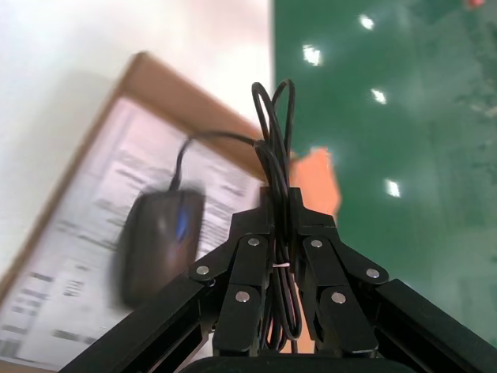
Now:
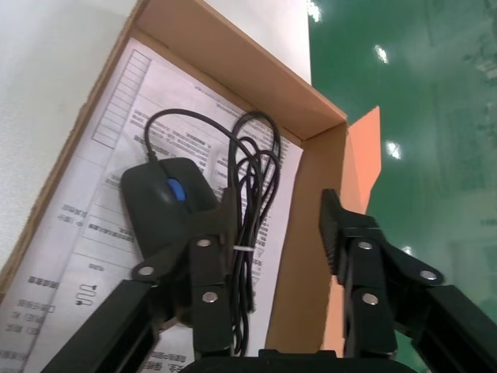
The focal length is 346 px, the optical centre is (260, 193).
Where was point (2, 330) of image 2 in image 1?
[9, 310]
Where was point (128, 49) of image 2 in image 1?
[118, 104]
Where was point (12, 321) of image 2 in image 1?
[16, 304]
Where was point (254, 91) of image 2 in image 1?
[219, 135]
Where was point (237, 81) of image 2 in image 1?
[204, 127]
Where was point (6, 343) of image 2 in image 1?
[11, 320]
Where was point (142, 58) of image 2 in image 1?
[130, 110]
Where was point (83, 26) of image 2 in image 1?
[85, 88]
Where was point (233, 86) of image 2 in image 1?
[202, 131]
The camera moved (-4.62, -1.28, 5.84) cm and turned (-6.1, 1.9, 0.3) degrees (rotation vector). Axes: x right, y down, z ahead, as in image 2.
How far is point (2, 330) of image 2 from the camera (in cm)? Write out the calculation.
In image 1: (9, 310)
Lens distortion: small
With the camera's turn undone = (9, 310) rotated by (6.1, -1.9, -0.3) degrees = (0, 274)
Parallax in y = 274 - 330 = -56 px
Pixels from centre = 274 - 193 = 81 px
Depth = (focal length * move down - pixels from centre * move ahead) / parallax = (346 * (-1.28) - 81 * 5.84) / (-56) = (-442.88 - 473.04) / (-56) = -915.92 / (-56) = 16.4 cm
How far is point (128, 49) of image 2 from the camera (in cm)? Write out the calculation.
In image 1: (118, 104)
Lens distortion: small
With the camera's turn undone = (118, 104) rotated by (6.1, -1.9, -0.3) degrees = (99, 63)
Parallax in x = 99 - 128 = -29 px
Pixels from centre = 99 - 260 = -161 px
Depth = (focal length * move right - pixels from centre * move ahead) / parallax = (346 * (-4.62) - (-161) * 5.84) / (-29) = (-1598.52 - (-940.24)) / (-29) = -658.28 / (-29) = 22.7 cm
